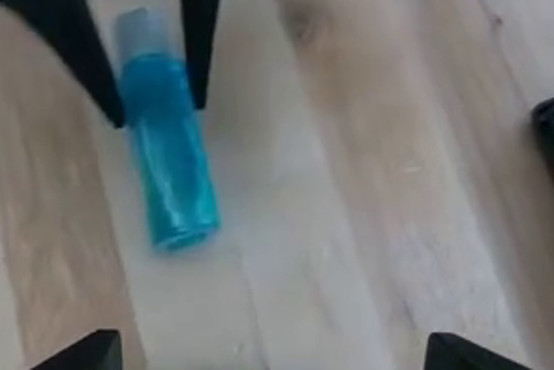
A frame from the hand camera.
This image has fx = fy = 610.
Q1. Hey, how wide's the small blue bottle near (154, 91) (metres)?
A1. 0.027 metres.

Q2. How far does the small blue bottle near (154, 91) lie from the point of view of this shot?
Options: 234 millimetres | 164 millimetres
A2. 234 millimetres

